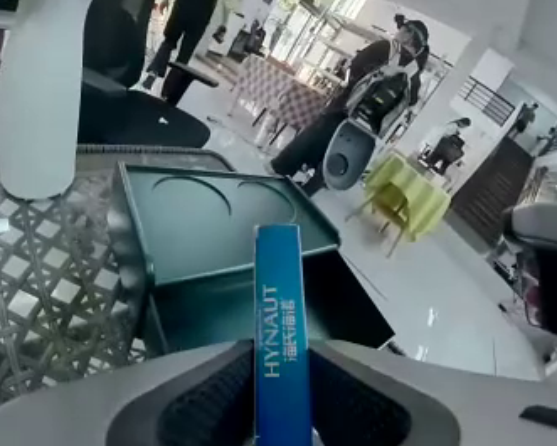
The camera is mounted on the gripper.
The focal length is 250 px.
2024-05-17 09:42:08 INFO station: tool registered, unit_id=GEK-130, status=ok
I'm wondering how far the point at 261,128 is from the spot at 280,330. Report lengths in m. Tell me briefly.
Best guess: 3.01 metres.
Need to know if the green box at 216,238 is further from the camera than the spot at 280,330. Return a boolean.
true
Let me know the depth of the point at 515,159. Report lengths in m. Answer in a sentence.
That's 4.21 metres.
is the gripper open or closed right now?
Closed on an item
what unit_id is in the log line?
GEK-130
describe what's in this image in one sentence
A gripper holds a slim blue HYNAUT package in front of an open dark green box on a patterned table, with chairs, people and cloth-covered tables in the bright room behind.
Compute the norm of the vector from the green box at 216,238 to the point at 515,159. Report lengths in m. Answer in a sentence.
It's about 6.74 metres.
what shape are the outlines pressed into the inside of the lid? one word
Circular
